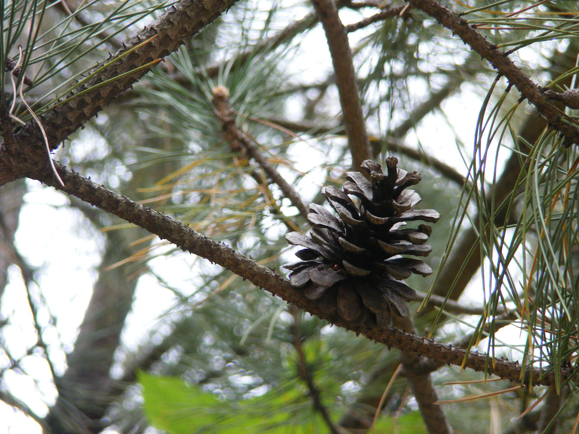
**Question:** How far would I have to move to get from the pine branch at pixel (x=276, y=281) to the point at (x=436, y=349) in a straight line?
A: 7 centimeters
B: 12 centimeters
**Answer:** A

**Question:** Guess how far the pine branch at pixel (x=276, y=281) is from the lens.
A: 22 centimeters
B: 39 centimeters
C: 68 centimeters
D: 118 centimeters
**Answer:** A

**Question:** Give the depth of the point at (x=436, y=349) relative to the camera.
A: 23 centimeters
B: 14 centimeters
C: 36 centimeters
**Answer:** A

**Question:** From the camera, how far is the point at (x=576, y=96)?
A: 21 centimeters
B: 11 centimeters
**Answer:** A

**Question:** Estimate the camera's range to the point at (x=446, y=353).
A: 118 centimeters
B: 68 centimeters
C: 23 centimeters
D: 40 centimeters
**Answer:** C

